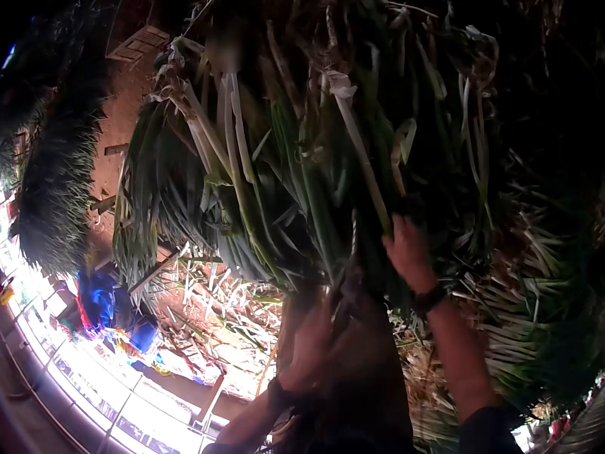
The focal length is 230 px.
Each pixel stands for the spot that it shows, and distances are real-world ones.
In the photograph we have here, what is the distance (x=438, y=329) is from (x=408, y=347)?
43.66 inches

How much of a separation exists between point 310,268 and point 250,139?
1.370ft

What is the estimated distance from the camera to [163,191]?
614 millimetres

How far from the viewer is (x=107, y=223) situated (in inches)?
53.94

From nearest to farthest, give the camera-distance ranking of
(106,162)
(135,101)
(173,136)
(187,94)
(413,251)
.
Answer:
(413,251) → (187,94) → (173,136) → (135,101) → (106,162)

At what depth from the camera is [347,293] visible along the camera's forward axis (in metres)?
0.372

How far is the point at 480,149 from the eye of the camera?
531 mm

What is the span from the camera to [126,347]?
1.489 metres

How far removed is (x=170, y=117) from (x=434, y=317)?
30.33 inches

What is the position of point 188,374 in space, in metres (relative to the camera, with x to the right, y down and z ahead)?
(-0.978, 1.224, 1.485)

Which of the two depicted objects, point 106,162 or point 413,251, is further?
point 106,162

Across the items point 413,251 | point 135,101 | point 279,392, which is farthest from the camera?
point 135,101

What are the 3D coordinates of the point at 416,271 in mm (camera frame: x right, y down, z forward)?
(220, 85, 405)

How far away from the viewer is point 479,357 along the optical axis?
26.1cm

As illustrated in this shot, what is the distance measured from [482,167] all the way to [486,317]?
78.8 centimetres

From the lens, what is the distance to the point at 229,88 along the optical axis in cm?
46.0

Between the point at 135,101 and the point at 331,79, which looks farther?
the point at 135,101

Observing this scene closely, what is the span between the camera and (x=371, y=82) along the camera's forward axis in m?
0.449

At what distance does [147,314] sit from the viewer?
156.1 cm

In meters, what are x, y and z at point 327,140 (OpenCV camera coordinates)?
(0.050, -0.181, 0.462)

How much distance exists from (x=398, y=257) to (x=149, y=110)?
75.4 cm

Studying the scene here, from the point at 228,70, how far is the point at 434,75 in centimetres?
55.0
